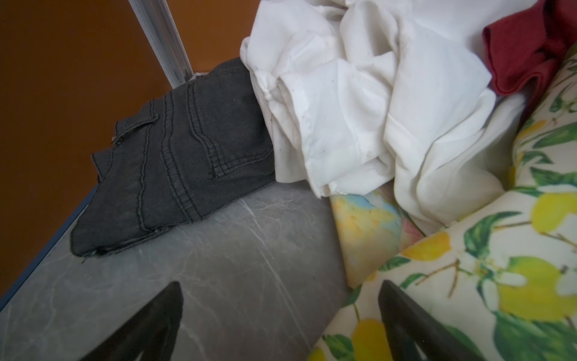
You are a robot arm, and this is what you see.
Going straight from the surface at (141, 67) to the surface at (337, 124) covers 0.407 m.
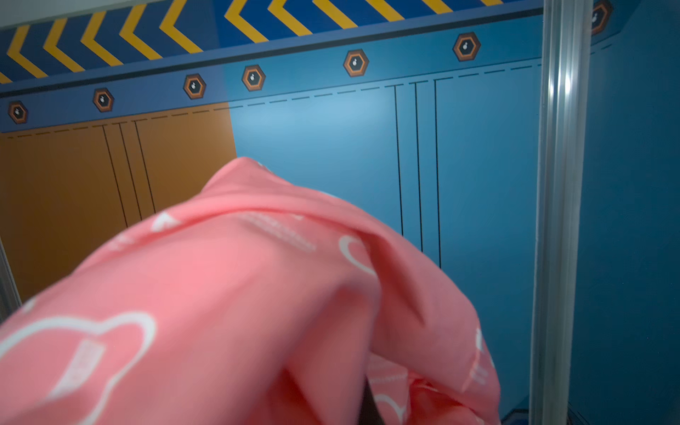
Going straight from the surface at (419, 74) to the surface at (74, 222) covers 0.800 m.
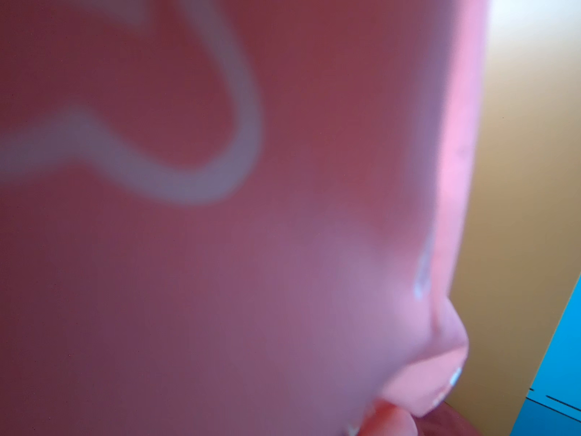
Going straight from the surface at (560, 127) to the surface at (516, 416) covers 0.286 m.
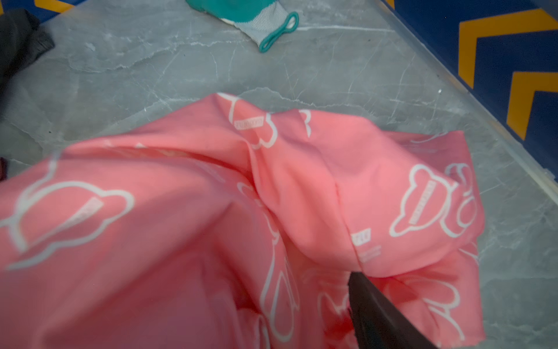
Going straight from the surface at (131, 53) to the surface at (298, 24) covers 0.250 m.
